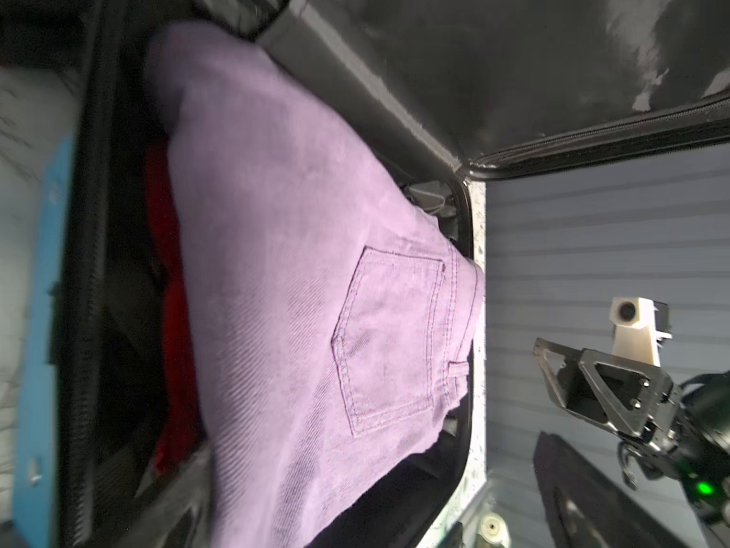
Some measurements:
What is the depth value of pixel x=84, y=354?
98 mm or so.

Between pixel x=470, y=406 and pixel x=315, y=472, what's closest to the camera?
pixel x=315, y=472

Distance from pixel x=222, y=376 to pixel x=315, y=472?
I get 82 mm.

